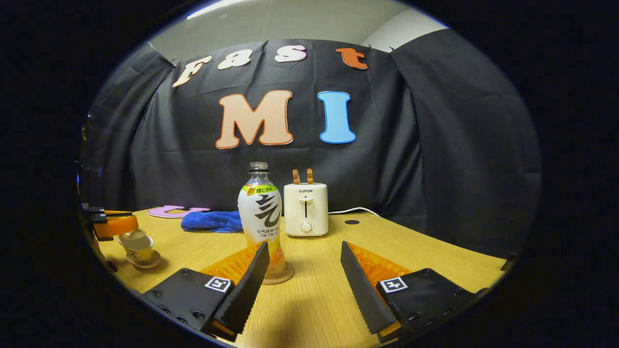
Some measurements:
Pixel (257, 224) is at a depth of 7.5 inches.
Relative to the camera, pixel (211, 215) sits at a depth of 17.1 inches.
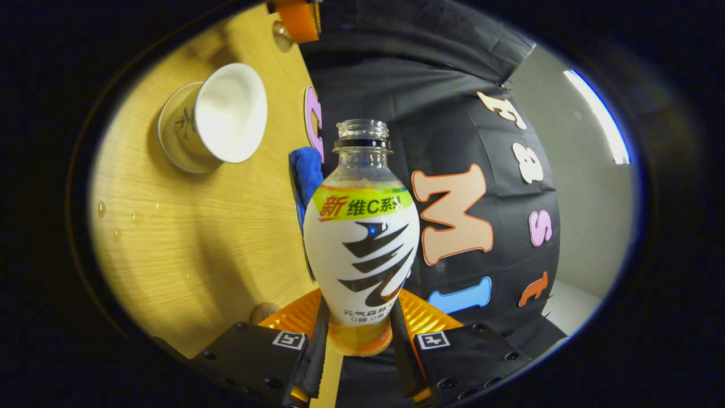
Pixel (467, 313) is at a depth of 22.3 inches.
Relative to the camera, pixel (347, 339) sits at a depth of 4.0 inches.
